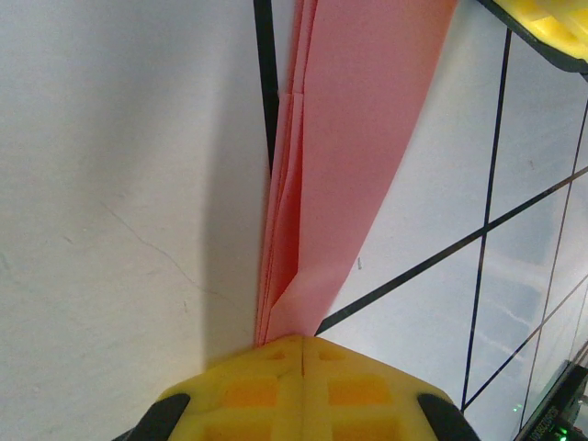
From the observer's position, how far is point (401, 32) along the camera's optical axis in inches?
3.52

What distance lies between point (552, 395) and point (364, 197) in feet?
1.150

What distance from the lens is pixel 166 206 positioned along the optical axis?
0.065m

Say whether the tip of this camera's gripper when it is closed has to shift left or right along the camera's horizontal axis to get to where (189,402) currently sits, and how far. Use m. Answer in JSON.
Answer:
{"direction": "left", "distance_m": 0.019}

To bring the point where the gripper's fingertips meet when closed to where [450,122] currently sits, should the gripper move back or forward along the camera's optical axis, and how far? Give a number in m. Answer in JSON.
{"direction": "forward", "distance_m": 0.020}

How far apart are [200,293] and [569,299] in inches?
12.04

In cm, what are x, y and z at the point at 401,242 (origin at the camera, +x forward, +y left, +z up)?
(11.3, -3.4, -0.6)

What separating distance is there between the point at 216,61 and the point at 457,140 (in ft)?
0.287

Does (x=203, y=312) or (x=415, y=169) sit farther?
(x=415, y=169)

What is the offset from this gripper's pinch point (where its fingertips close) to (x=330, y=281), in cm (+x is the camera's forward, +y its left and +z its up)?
(0.2, -0.9, 1.9)

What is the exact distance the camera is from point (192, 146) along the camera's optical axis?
0.213 feet

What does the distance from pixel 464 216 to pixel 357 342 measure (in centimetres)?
6.3

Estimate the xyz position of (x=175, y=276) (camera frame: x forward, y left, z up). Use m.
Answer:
(0.069, 0.022, -0.010)

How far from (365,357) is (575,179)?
0.204m

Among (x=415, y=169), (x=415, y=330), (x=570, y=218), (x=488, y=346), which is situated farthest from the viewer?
(x=570, y=218)

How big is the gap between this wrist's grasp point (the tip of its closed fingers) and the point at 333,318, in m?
0.015

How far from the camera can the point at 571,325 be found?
299 millimetres

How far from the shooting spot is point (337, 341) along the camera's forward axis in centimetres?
10.6

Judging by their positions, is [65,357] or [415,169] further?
[415,169]

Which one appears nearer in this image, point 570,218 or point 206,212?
point 206,212

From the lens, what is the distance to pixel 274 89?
72 mm

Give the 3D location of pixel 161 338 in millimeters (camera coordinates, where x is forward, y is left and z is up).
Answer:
(70, 26, -23)

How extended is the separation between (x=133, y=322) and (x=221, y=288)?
18 millimetres

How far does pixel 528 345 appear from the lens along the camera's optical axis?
0.769ft

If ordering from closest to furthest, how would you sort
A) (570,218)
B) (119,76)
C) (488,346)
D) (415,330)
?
(119,76) → (415,330) → (488,346) → (570,218)

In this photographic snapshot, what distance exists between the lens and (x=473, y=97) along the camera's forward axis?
11.8 centimetres

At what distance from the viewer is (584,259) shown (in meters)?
0.270
